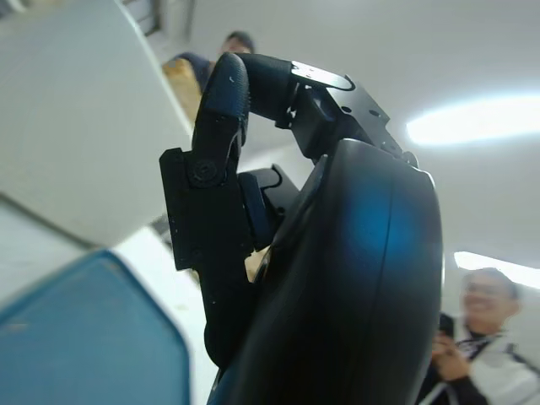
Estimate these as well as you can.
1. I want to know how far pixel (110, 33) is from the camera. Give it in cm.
18.3cm
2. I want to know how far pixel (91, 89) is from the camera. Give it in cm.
19.6cm
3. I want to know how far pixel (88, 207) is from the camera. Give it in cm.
25.5cm
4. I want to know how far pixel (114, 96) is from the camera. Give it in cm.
21.0cm
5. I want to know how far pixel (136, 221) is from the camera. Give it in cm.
30.8cm
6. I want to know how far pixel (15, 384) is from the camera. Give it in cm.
12.0cm
